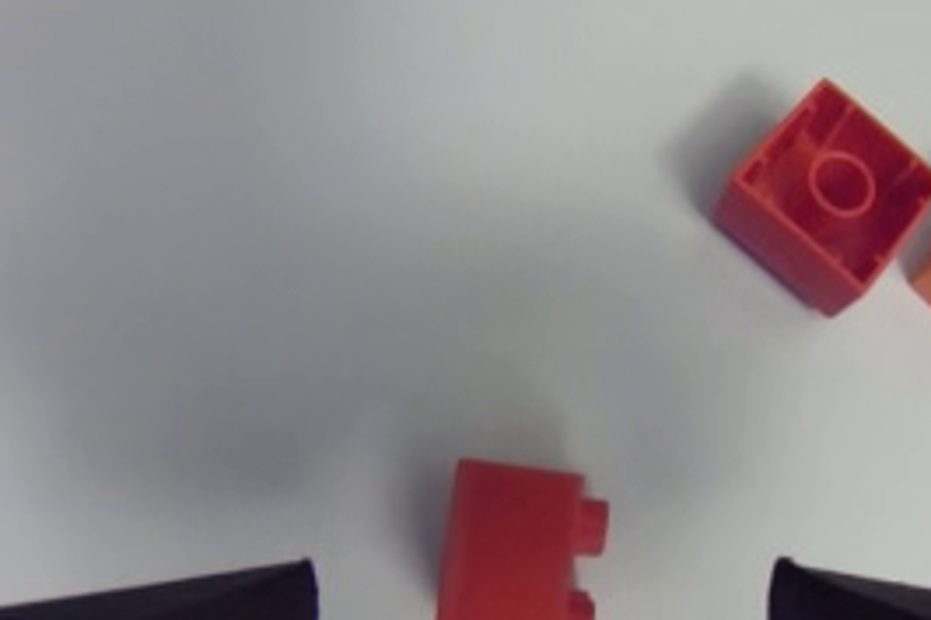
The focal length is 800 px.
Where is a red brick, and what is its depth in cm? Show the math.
Position in the image: (512, 565)
Endpoints: (440, 559), (576, 577)
Size in pixels = sqrt((576 - 440)**2 + (577 - 559)**2) = 137 px
Real size ~ 2.0 cm
Distance = focal length * real size / size in pixels = 800 * 2.0 / 137 = 11.7 cm
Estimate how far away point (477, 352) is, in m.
0.152
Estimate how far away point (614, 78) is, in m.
0.163
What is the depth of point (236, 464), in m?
0.148
